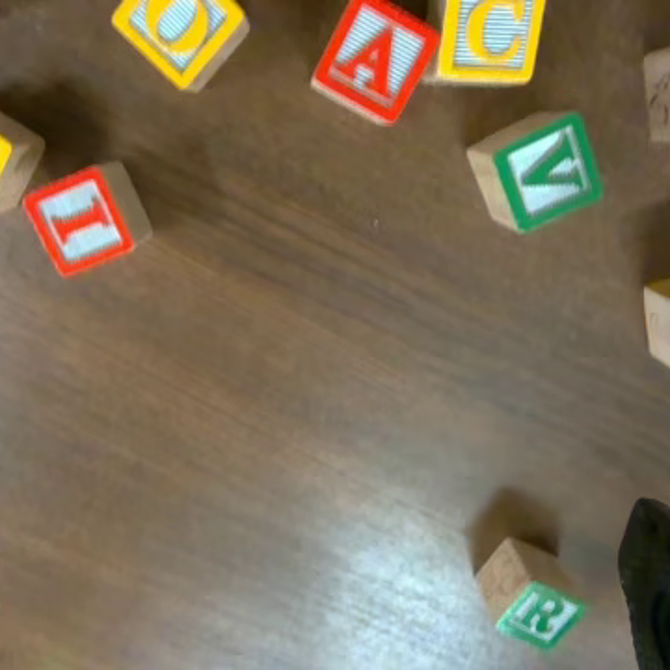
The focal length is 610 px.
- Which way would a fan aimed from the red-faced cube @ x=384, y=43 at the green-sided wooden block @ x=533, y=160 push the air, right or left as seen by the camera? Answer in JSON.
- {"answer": "right"}
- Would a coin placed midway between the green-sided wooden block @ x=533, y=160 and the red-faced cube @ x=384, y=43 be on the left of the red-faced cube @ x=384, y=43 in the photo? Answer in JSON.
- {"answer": "no"}
